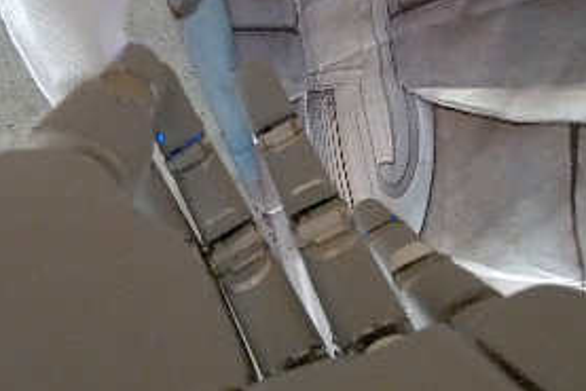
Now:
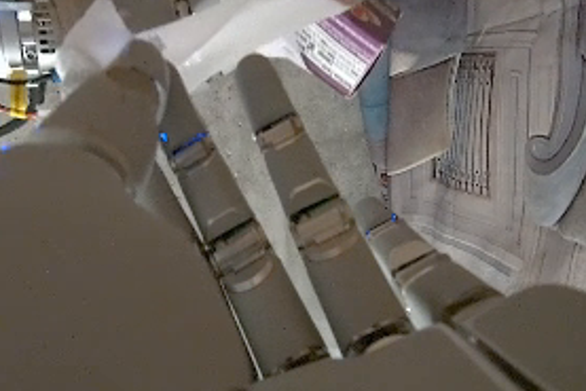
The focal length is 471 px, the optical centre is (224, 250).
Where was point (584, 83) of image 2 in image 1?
[409, 110]
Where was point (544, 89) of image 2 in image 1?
[379, 119]
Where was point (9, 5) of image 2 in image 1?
moved
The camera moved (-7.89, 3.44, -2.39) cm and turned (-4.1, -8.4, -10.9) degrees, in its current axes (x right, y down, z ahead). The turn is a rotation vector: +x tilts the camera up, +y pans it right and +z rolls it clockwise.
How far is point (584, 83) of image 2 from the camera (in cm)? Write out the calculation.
Match in image 1: (409, 110)
Lens distortion: small, but non-square pixels can throw off triangulation
Depth by eye ≈ 52.2 cm
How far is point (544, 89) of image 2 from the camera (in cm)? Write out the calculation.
Match in image 1: (379, 119)
Lens distortion: small, but non-square pixels can throw off triangulation
Depth by eye ≈ 56.7 cm
